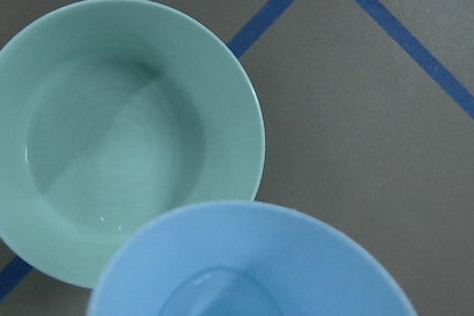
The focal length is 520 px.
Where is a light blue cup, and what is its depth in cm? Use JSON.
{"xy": [232, 300], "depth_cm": 17.3}
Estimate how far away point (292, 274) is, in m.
0.167
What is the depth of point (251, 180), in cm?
22.4
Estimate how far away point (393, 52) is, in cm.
28.6
